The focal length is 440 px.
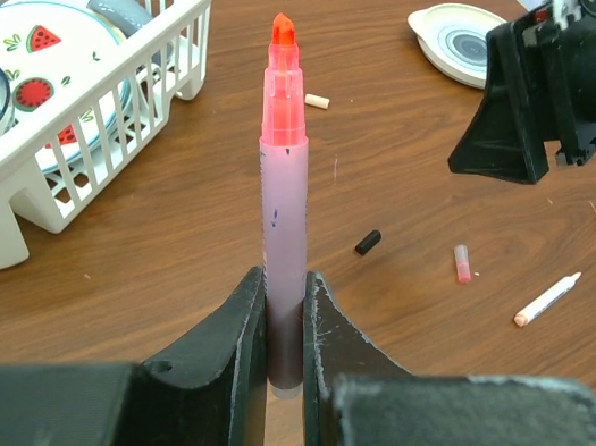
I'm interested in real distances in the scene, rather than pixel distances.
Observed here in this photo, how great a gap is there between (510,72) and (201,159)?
332 mm

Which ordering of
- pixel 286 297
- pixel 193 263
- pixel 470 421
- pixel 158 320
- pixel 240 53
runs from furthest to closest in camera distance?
pixel 240 53
pixel 193 263
pixel 158 320
pixel 286 297
pixel 470 421

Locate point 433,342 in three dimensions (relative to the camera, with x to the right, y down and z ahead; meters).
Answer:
(0.129, 0.113, 0.420)

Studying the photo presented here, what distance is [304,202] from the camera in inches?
4.17

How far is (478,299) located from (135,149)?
38.3 centimetres

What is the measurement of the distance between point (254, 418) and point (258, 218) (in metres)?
0.369

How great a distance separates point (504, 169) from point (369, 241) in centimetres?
18.0

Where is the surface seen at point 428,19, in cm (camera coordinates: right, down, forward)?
(20.5, -31.9, 67.4)

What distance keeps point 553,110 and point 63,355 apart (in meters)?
0.405

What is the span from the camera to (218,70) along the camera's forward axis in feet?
1.858

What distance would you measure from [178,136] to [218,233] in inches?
5.24

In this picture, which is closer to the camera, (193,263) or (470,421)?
(470,421)

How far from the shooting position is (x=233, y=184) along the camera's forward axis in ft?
1.571

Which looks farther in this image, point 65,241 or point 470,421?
point 65,241

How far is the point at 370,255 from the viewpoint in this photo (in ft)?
1.506

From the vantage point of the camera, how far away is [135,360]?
1.224 ft

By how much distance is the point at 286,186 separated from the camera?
0.100m

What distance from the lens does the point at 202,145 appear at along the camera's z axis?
50.0 centimetres

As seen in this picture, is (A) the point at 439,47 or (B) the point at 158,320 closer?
(B) the point at 158,320

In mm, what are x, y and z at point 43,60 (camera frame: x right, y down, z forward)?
(-265, -169, 459)

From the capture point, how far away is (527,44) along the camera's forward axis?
244 mm

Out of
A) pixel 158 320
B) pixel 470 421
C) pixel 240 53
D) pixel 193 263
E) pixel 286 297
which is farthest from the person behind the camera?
pixel 240 53

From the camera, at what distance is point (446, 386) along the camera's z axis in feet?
0.110
